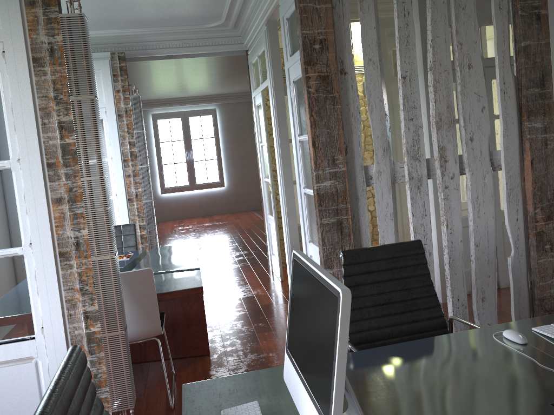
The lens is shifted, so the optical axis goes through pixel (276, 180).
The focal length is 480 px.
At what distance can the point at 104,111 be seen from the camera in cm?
534

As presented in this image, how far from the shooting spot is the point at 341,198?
2.54m

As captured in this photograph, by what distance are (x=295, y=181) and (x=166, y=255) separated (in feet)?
4.85

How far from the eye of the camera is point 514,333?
180cm

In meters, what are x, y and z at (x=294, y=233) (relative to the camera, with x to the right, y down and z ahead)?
(0.18, 0.53, 4.85)

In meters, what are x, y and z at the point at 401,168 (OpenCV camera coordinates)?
(0.69, -0.07, 2.67)

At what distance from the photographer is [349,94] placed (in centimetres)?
257

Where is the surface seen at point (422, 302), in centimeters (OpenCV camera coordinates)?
(69, 58, 228)

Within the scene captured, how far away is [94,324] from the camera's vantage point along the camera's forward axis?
242 centimetres

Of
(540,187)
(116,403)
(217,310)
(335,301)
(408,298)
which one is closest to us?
(335,301)

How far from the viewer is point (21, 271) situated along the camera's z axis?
2375mm

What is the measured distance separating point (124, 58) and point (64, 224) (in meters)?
3.44

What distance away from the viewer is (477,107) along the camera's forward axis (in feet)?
8.92

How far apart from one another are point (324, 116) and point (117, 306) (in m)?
1.44

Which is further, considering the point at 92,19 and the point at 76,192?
the point at 92,19

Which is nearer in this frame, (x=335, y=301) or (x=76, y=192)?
(x=335, y=301)

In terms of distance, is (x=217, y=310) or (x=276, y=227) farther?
(x=276, y=227)

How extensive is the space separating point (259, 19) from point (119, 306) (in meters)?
3.24

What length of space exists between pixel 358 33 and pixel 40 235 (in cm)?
494

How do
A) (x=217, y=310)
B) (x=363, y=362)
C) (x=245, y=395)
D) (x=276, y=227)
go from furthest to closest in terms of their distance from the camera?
(x=276, y=227) → (x=217, y=310) → (x=363, y=362) → (x=245, y=395)

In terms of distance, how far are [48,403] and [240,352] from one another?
9.05ft

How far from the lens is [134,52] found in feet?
18.4

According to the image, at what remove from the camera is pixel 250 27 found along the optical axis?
525 centimetres
